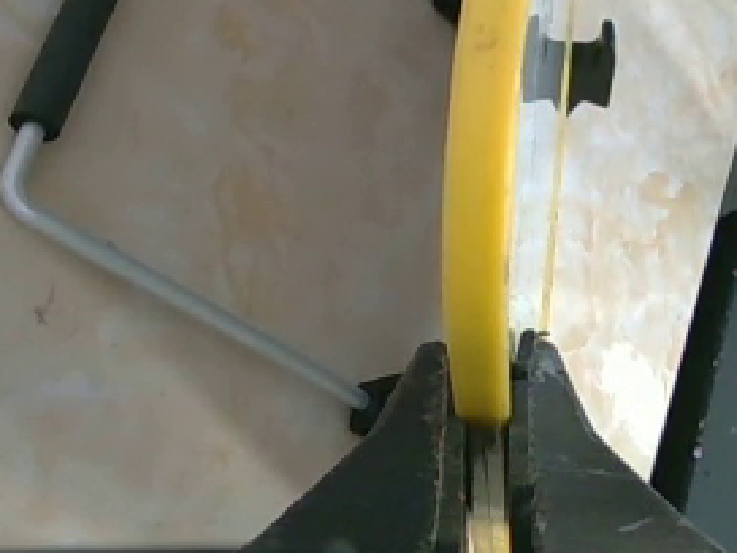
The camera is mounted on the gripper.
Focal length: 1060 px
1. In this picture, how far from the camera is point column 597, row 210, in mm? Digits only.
387
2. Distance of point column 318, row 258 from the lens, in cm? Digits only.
27.7
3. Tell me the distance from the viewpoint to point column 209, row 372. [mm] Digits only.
245
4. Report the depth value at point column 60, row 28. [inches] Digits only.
9.2
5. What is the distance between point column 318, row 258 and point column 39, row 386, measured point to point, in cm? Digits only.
8.4
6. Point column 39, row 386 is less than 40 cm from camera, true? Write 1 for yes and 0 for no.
1
